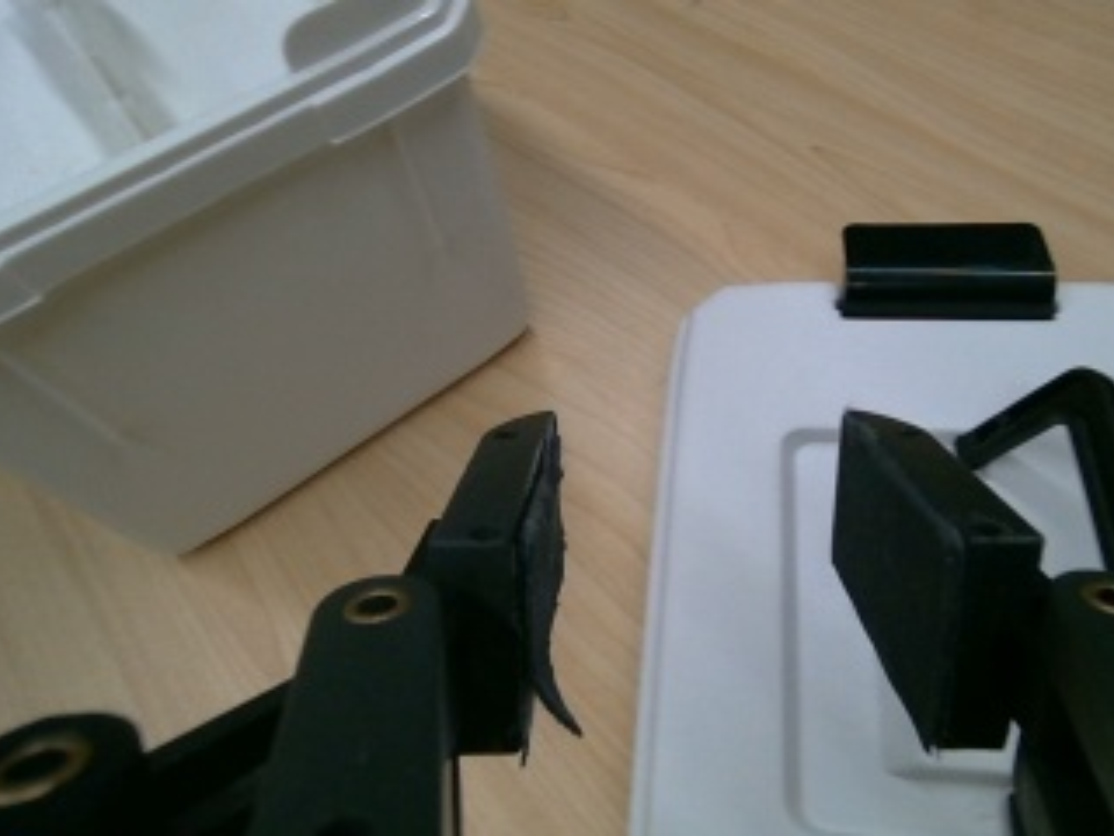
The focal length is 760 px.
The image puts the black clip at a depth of 0.24 m.
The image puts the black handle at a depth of 0.18 m.
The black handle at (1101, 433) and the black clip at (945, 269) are 0.08 m apart.
